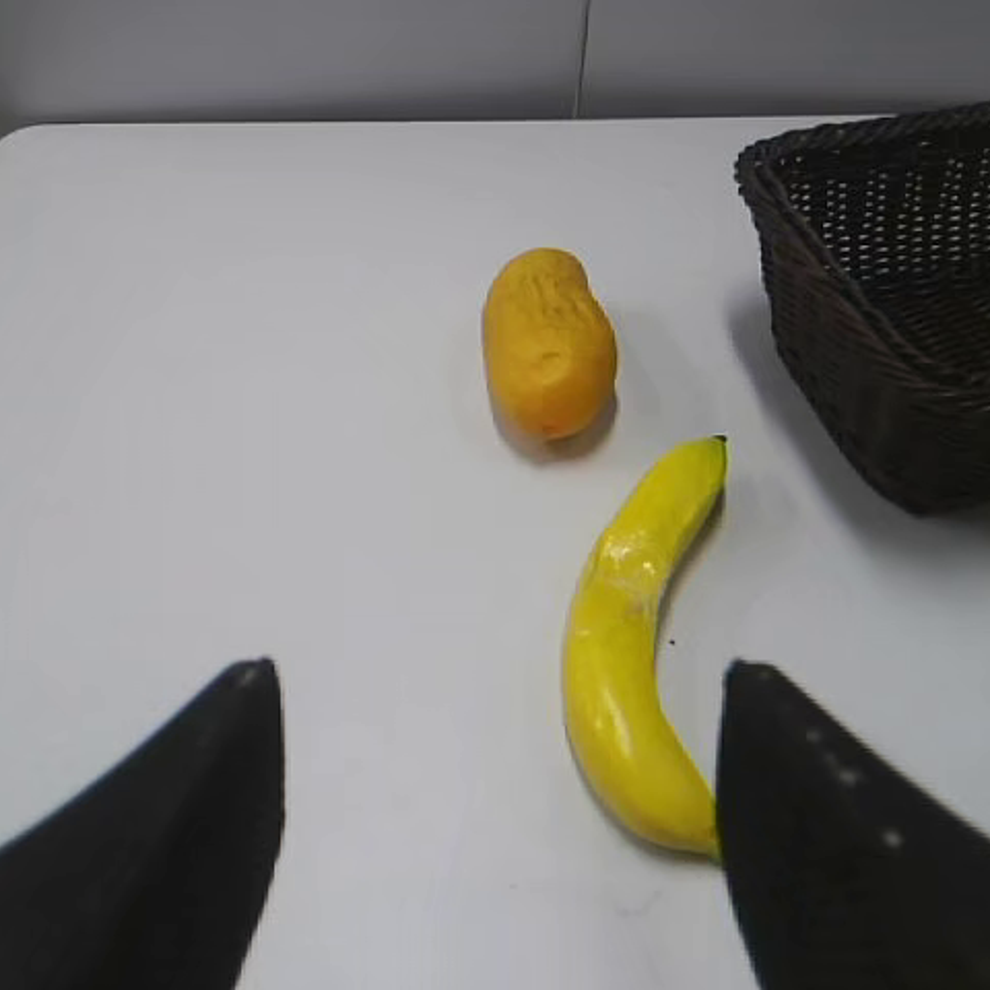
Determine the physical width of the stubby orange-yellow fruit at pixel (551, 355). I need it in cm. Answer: 5.9 cm
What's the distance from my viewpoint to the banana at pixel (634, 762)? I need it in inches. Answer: 13.4 in
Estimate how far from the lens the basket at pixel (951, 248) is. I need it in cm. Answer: 53.1 cm
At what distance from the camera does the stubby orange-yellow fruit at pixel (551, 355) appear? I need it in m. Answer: 0.452 m
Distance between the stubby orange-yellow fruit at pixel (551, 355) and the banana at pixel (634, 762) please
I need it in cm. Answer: 18.7 cm
